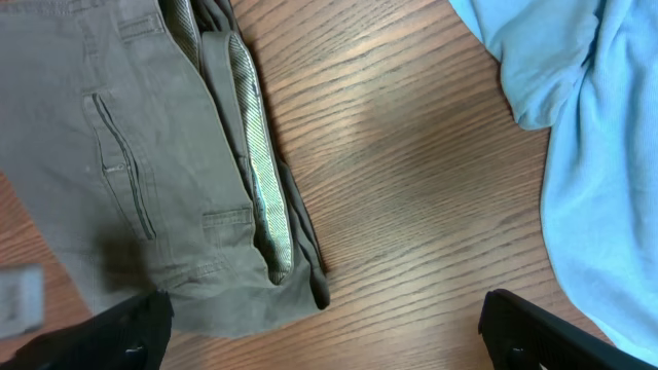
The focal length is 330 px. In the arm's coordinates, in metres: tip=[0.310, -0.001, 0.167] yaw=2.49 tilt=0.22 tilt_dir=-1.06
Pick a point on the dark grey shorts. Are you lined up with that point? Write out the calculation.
Dark grey shorts: at (149, 176)
Where the gripper would land: (373, 153)
Error right in the image ≈ -0.196 m
Error up in the image ≈ -0.029 m
Image right, in the arm's axes = (cos(yaw), sin(yaw)) = (cos(2.49), sin(2.49)) = (-0.795, 0.606)
Image up, in the arm's axes = (-sin(yaw), cos(yaw)) = (-0.606, -0.795)
Move = error right · image right + error up · image up = -0.196 · (-0.795, 0.606) + (-0.029) · (-0.606, -0.795) = (0.173, -0.096) m
New position = tip + move = (0.310, -0.001) + (0.173, -0.096) = (0.483, -0.097) m
Length of the move = √(0.173² + (-0.096)²) = 0.198 m
Lined up (within 0.02 m)? 0.198 ≥ 0.02, so no
